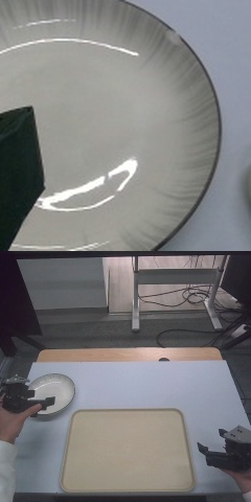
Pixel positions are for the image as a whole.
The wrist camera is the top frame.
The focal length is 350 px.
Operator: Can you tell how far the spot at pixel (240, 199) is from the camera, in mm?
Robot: about 203 millimeters
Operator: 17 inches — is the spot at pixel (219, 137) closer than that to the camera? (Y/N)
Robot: Y
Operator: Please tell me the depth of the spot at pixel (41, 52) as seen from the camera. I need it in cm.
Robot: about 23.7 centimeters
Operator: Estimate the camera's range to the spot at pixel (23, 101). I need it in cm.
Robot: about 22.0 centimeters
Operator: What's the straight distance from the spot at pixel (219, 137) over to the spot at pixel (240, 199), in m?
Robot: about 0.045 meters
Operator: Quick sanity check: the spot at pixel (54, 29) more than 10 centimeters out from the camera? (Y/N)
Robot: Y
